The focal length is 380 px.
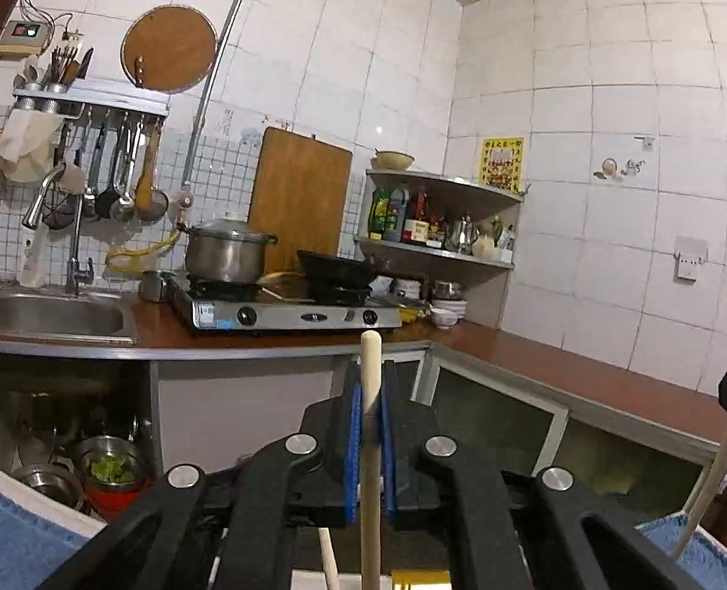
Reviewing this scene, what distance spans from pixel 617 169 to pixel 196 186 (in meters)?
1.685

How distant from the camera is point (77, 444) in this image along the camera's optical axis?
2.636ft

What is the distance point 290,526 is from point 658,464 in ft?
3.602

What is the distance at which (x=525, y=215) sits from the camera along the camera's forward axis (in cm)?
162.3

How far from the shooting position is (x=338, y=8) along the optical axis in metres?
1.380

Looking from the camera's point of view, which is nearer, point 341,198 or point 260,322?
point 260,322

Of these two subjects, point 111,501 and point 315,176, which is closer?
point 111,501

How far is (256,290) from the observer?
3.569 ft

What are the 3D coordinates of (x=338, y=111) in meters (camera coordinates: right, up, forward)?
(-0.112, 0.813, 1.531)

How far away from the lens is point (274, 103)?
134.0 cm

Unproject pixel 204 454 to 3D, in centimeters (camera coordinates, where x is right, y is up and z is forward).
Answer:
(-44.2, -44.5, 91.3)

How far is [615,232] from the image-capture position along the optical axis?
4.204 ft

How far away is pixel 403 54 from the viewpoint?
1672mm

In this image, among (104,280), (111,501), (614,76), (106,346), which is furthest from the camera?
(614,76)

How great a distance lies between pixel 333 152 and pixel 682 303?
5.173ft

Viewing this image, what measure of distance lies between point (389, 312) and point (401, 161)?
742 millimetres

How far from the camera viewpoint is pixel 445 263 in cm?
190.2

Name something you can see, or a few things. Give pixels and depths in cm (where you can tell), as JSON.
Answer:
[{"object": "gas stove", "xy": [285, 313], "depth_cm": 100.9}, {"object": "pale wooden stick-like utensil", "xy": [370, 477], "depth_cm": 9.8}, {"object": "steel sink", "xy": [47, 316], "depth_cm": 71.0}, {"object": "brown counter", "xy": [583, 368]}]
